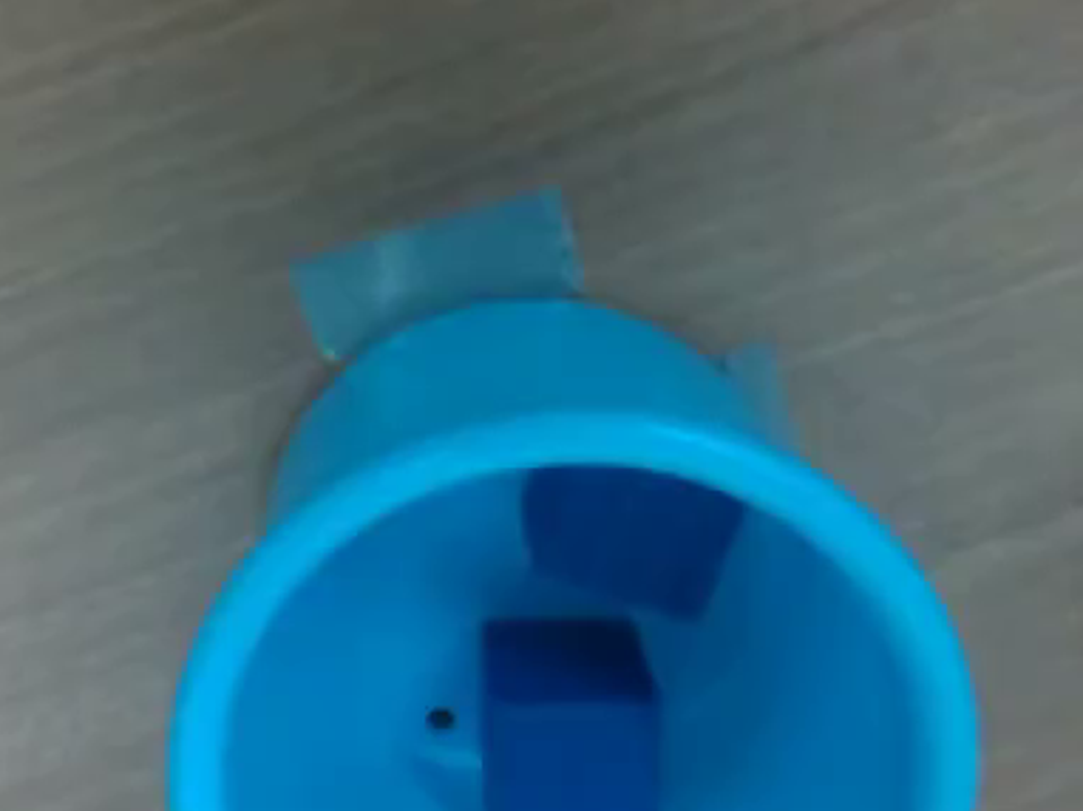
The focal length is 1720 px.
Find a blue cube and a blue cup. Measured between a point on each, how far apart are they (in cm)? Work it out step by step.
Blue cube: pixel (565, 684), depth ≈ 26.5 cm
Blue cup: pixel (817, 690), depth ≈ 24.6 cm
Difference in the image plane ≈ 3.4 cm
Depth difference = 26.5 - 24.6 = 1.9 cm
Straight-line distance = √(difference in the image plane² + depth difference²) = √(3.4² + 1.9²) = 3.9 cm
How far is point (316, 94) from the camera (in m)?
0.263
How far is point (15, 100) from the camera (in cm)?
26.3
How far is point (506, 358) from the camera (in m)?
0.234
